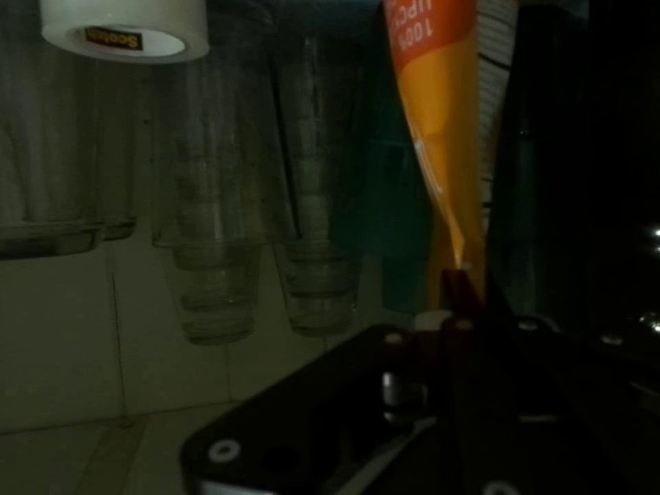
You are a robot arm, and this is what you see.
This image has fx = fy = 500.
Q: Which one's further back, the spot at [366, 228] or the spot at [133, 93]?
A: That's the spot at [133, 93].
Q: What's the depth of the spot at [346, 85] in this frame (mm)?
A: About 375 millimeters from the camera.
Q: Length of the straight line joining the spot at [346, 85] and the spot at [302, 278] (mm)?
A: About 149 millimeters, straight-line.
Q: how far away is the spot at [366, 228] from the spot at [44, 324]
[mm]
A: I get 276 millimeters.
Q: Depth of the spot at [167, 316] from the viewer (mm)?
A: 419 millimeters from the camera.
Q: Estimate the real-world distance between the spot at [167, 316] and the spot at [133, 93]. [mm]
A: Close to 173 millimeters.
